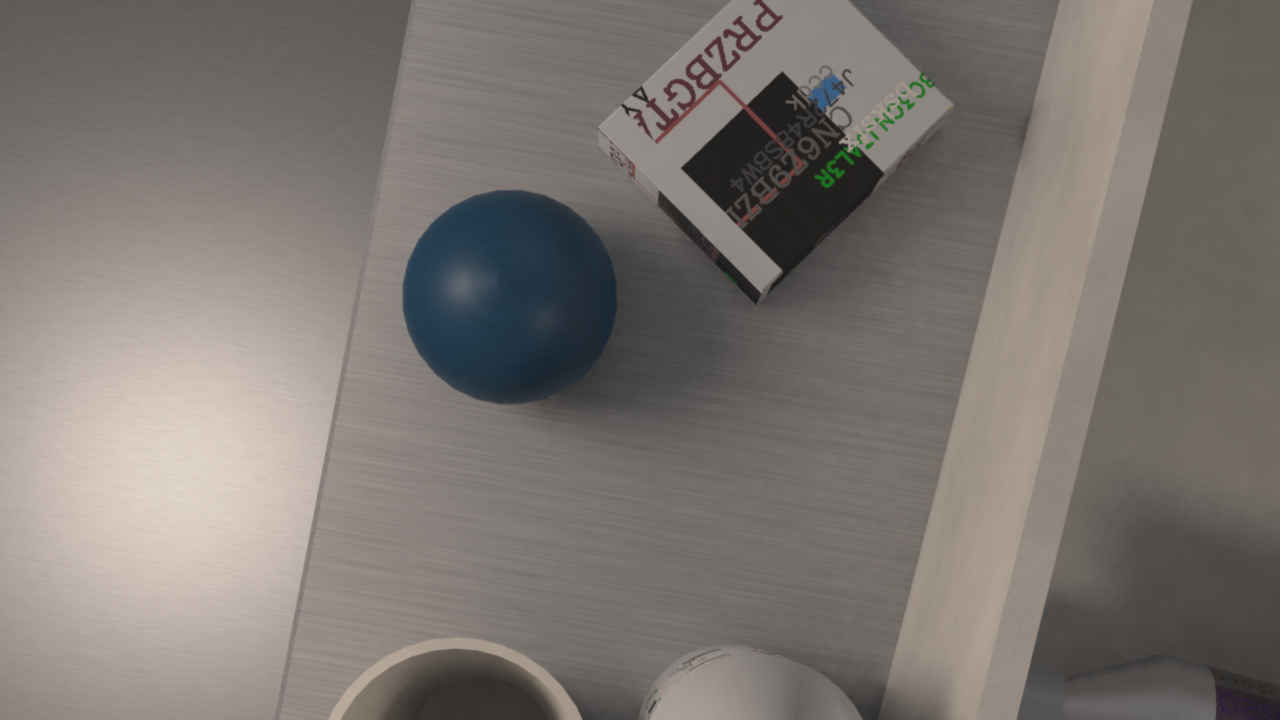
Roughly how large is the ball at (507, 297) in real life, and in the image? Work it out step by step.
True size ~ 6.5 cm
Opposite edges: (402, 297), (616, 297)
Size in pixels = 616 - 402 = 214 px
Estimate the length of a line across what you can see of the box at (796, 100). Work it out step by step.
True size ~ 8.9 cm
Opposite edges: (673, 220), (874, 25)
Size in pixels = sqrt((874 - 673)**2 + (220 - 25)**2) = 280 px
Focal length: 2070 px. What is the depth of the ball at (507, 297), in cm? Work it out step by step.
Distance = focal length * true size / size in pixels = 2070 * 6.5 / 214 = 62.9 cm
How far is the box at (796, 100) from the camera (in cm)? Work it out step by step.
Distance = focal length * true size / size in pixels = 2070 * 8.9 / 280 = 65.8 cm
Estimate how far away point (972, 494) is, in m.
0.591
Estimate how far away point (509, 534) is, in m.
0.666
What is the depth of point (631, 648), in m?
0.663
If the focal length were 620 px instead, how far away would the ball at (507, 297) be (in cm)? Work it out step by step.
Distance = focal length * true size / size in pixels = 620 * 6.5 / 214 = 18.8 cm
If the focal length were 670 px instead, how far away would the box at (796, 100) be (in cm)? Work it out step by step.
Distance = focal length * true size / size in pixels = 670 * 8.9 / 280 = 21.3 cm
